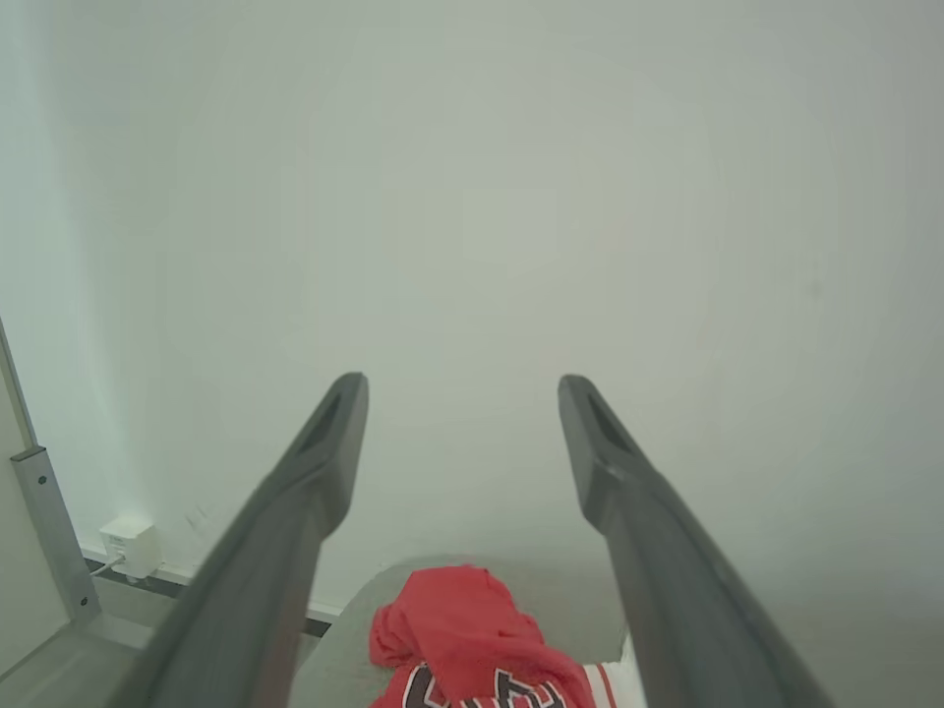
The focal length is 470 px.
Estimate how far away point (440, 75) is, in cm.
52.0
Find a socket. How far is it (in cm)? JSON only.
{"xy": [133, 551], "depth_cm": 83.5}
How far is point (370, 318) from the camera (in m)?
0.620
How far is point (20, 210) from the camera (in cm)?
77.9
